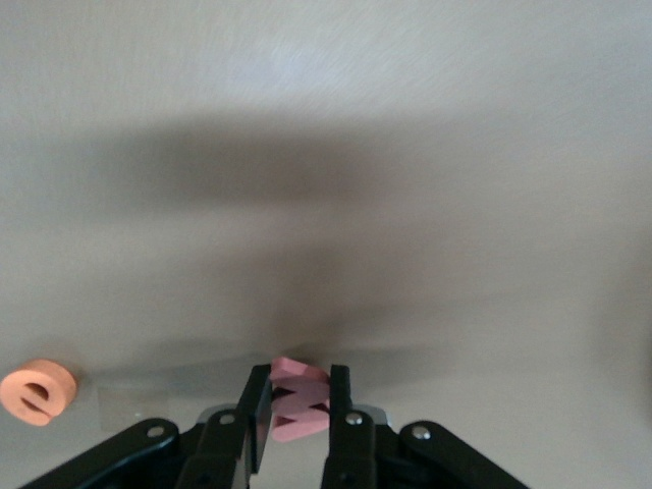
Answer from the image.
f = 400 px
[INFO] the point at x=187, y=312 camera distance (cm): 16.0
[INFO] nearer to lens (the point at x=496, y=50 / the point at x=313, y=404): point at x=496, y=50
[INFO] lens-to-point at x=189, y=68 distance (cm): 13.2
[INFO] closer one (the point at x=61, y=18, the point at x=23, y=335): point at x=61, y=18
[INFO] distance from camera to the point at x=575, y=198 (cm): 15.2
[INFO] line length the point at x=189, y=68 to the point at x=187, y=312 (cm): 9.2
